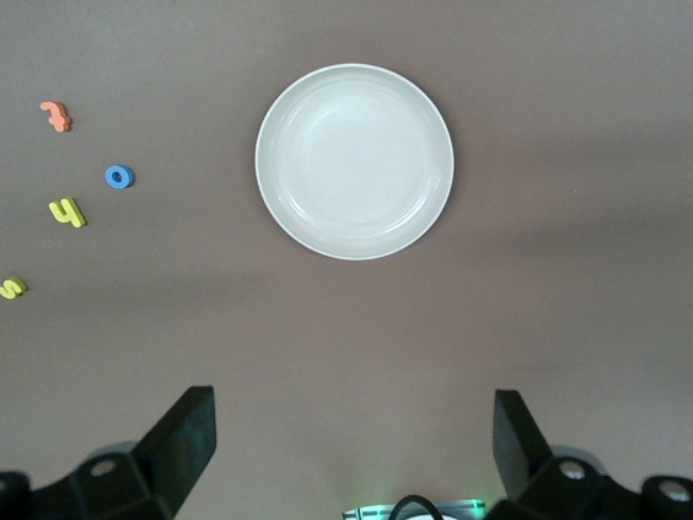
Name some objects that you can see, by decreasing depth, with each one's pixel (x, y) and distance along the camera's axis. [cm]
- yellow letter: [65, 210]; 50.9 cm
- blue letter o: [117, 176]; 50.6 cm
- white plate: [354, 161]; 49.1 cm

